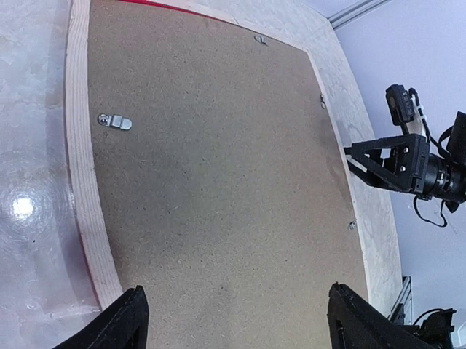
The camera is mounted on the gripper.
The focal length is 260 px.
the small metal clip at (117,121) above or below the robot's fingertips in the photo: above
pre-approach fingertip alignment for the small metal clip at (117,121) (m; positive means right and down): -0.080, -0.049
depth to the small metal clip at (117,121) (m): 0.161
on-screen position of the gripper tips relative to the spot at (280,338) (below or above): above
